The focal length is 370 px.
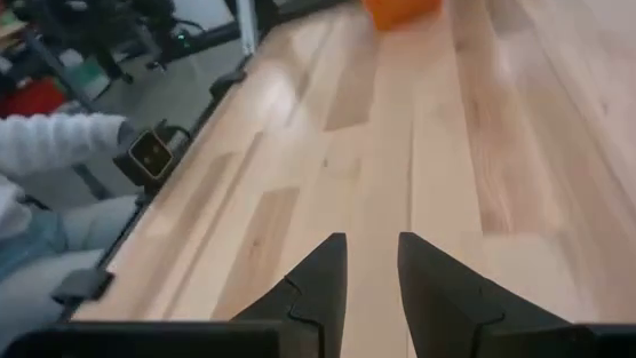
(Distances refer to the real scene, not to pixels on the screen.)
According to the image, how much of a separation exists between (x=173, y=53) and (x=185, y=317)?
699 mm

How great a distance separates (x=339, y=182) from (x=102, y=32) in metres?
0.629

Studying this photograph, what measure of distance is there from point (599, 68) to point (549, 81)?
0.038 metres

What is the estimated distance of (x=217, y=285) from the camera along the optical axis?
0.272 m

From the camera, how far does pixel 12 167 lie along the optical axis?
50.9cm

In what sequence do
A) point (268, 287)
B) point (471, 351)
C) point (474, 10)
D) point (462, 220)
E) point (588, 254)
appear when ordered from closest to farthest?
point (471, 351)
point (588, 254)
point (462, 220)
point (268, 287)
point (474, 10)

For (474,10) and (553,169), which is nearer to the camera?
(553,169)

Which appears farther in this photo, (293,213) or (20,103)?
(20,103)

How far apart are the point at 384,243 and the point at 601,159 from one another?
147 millimetres

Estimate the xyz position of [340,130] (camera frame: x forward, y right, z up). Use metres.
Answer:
(0.363, 0.022, 0.047)

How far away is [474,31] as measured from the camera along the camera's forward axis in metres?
0.413

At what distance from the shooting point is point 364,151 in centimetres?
32.5

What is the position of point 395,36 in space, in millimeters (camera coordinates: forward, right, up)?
(488, 103, 189)

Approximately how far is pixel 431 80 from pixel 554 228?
211 mm

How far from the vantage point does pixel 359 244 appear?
249 millimetres

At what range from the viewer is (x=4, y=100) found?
3077mm

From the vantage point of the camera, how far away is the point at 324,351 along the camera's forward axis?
0.061 m

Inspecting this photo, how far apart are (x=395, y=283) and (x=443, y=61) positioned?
0.271 meters

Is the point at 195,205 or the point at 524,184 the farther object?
the point at 195,205

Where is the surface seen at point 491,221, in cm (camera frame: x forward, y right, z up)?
(22.3, 10.7, -2.6)

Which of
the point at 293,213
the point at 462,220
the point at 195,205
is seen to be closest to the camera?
the point at 462,220

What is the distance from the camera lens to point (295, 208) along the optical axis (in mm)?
303

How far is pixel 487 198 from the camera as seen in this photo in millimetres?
236
